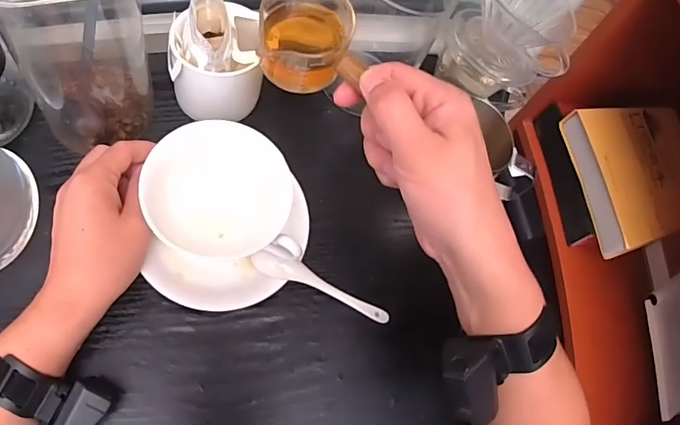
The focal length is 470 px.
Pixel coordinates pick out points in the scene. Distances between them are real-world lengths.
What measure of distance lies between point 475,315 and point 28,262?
1.113 feet

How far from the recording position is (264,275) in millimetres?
362

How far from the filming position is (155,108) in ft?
1.31

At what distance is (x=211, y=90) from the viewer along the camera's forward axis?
1.215 ft

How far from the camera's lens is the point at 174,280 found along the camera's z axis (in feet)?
1.13

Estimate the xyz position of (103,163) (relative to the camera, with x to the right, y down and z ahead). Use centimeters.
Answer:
(-16.5, -3.6, 30.1)

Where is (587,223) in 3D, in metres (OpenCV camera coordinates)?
(0.321, 0.012, 0.548)

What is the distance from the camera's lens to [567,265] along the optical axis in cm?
55.4

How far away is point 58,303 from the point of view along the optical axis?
0.27 m

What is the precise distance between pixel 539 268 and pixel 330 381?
43.0 cm

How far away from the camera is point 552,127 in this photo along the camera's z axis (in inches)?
23.15

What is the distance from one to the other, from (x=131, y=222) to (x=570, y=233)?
530 mm

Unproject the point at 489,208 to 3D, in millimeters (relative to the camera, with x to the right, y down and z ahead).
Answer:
(87, -2, 266)

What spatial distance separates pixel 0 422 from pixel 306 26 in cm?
35.2

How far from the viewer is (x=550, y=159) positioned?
1.961ft

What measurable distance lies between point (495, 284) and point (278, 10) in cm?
22.0

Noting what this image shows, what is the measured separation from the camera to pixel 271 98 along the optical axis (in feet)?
1.42
